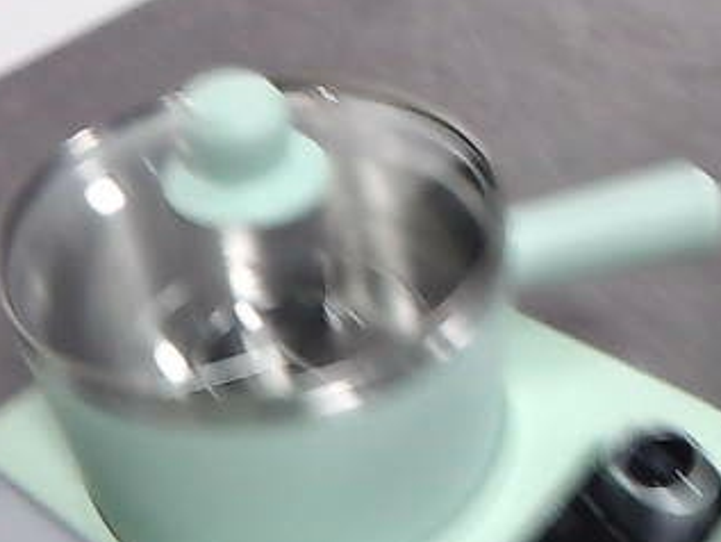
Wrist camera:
[request] Check the length of the lid seen at (217,203). (Unit: millimeters)
[reply] Roughly 154 mm.
